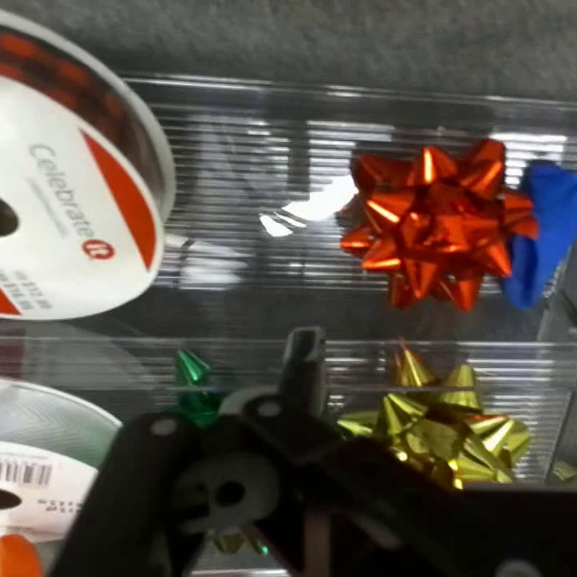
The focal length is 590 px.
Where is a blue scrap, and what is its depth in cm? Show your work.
Location: (553, 225)
Edge pixels: (533, 303), (563, 167)
Span in pixels = √((563 - 533)² + (303 - 167)²) = 139 px
Physical span ≈ 5.4 cm
Distance = focal length · physical span / span in pixels = 590 · 5.4 / 139 = 22.9 cm
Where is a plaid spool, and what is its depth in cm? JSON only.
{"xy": [24, 159], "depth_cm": 14.9}
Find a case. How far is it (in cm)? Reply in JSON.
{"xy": [346, 90], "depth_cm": 20.2}
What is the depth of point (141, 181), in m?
0.159
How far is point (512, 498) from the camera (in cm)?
9.2
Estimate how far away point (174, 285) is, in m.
0.230
